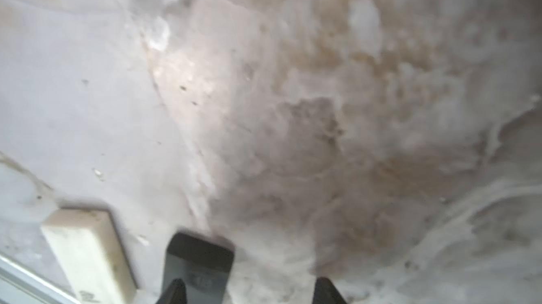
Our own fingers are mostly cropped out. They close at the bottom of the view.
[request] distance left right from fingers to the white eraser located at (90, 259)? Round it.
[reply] 6 centimetres left
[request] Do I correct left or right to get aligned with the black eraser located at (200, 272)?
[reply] left
